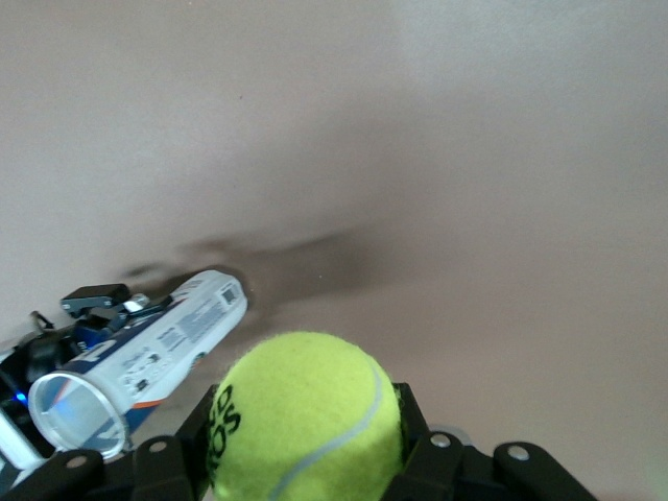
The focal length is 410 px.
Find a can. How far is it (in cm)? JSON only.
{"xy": [89, 404], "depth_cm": 28.5}
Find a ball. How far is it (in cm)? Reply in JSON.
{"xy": [305, 420], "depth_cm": 10.1}
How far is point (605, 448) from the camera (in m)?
0.468
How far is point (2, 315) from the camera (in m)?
0.584
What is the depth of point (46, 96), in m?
0.429
